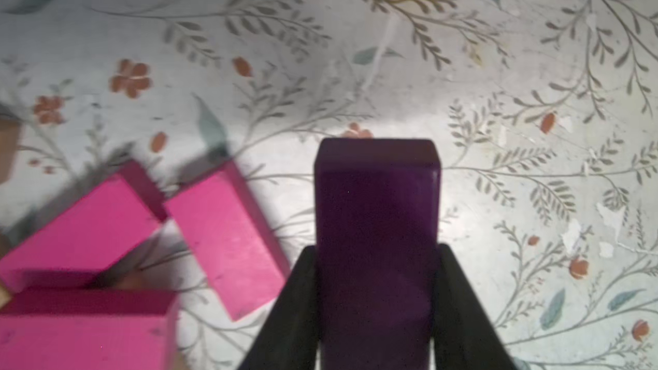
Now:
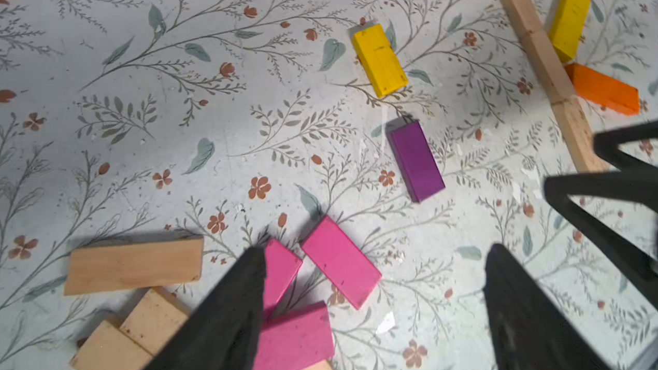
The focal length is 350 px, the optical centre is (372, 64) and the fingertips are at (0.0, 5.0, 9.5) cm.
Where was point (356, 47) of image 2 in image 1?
out of view
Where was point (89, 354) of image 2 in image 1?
out of view
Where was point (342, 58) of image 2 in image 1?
out of view
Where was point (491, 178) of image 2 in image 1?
[538, 199]
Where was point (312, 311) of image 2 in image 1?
[140, 314]
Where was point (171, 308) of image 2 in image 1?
out of view
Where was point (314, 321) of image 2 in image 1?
[140, 331]
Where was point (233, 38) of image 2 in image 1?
out of view
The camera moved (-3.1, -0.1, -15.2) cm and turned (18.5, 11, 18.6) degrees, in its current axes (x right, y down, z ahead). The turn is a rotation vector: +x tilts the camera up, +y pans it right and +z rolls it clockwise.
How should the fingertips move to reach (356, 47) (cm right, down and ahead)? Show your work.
In image 1: out of view, so can't triangulate
Depth by eye: about 31.8 cm
Right of the camera = (x - centre x) * depth / focal length = (356 - 372) * 31.8 / 350 = -1.5 cm
Down from the camera = (y - centre y) * depth / focal length = (47 - 64) * 31.8 / 350 = -1.5 cm
From the fingertips = (right, down, depth) - fingertips = (-1.5, -1.5, 31.8) - (0.0, 5.0, 9.5) = (-1.5, -6.5, 22.3) cm
Between the fingers? no
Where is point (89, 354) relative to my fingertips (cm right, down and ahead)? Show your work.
In image 1: out of view, so can't triangulate
Depth by eye: about 20.3 cm
Right of the camera: about -16.5 cm
Down from the camera: about 15.8 cm
From the fingertips = (right, down, depth) - fingertips = (-16.5, 15.8, 20.3) - (0.0, 5.0, 9.5) = (-16.5, 10.8, 10.8) cm
Between the fingers? no
